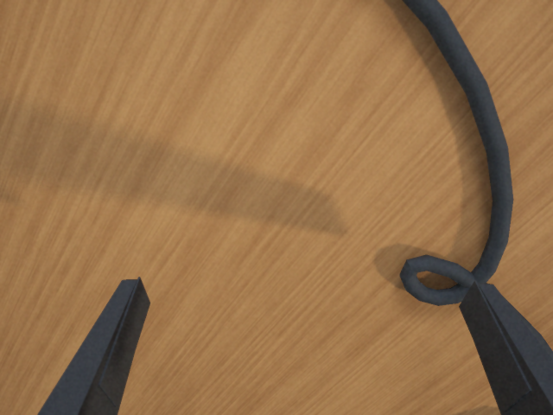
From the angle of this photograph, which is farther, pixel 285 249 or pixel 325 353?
pixel 325 353

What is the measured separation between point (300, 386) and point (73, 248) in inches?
4.94

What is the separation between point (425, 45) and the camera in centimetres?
11.1

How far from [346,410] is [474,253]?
10.4cm

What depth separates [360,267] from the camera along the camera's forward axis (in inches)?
5.74

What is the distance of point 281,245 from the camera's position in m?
0.145

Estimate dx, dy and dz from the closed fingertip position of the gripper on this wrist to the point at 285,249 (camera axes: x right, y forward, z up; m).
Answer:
(-0.006, 0.026, 0.011)

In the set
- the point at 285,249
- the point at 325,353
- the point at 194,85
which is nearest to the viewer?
the point at 194,85

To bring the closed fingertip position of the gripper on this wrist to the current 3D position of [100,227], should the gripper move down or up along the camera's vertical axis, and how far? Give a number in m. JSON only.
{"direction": "up", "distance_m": 0.020}

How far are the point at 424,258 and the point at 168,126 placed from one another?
0.109 m

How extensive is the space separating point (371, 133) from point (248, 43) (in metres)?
0.052

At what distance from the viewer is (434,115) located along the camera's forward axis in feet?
0.392

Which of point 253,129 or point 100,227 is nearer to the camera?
point 253,129

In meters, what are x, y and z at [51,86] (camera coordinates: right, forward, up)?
(-0.081, 0.128, 0.044)

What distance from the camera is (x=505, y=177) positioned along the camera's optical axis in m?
0.119

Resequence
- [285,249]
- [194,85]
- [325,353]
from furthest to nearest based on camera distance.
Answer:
[325,353] > [285,249] > [194,85]

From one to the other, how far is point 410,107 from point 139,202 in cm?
10.8

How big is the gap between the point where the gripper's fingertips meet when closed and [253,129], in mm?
60

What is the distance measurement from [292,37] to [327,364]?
5.59 inches

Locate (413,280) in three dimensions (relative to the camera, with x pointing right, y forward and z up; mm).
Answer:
(54, 139, -29)

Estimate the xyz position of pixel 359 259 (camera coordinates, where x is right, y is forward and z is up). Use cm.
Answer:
(3.4, 14.4, -2.1)

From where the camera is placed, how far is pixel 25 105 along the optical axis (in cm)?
13.1

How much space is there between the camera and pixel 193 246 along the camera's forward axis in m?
0.149

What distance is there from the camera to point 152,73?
123 mm

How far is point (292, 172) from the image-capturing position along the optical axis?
13.2cm
